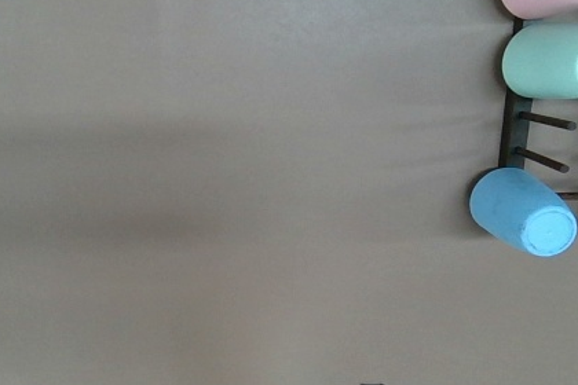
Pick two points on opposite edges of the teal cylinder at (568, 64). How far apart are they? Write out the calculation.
True size: about 7.0 cm
Endpoints: (568, 24), (568, 98)
Size in pixels = 98 - 24 = 74 px
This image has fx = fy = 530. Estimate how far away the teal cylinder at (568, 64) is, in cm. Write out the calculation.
Depth = focal length * true size / size in pixels = 530 * 7.0 / 74 = 50.1 cm
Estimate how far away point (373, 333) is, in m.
0.682
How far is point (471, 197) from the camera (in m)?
0.612
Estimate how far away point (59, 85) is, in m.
0.600
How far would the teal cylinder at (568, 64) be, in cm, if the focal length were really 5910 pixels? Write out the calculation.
Depth = focal length * true size / size in pixels = 5910 * 7.0 / 74 = 559.1 cm
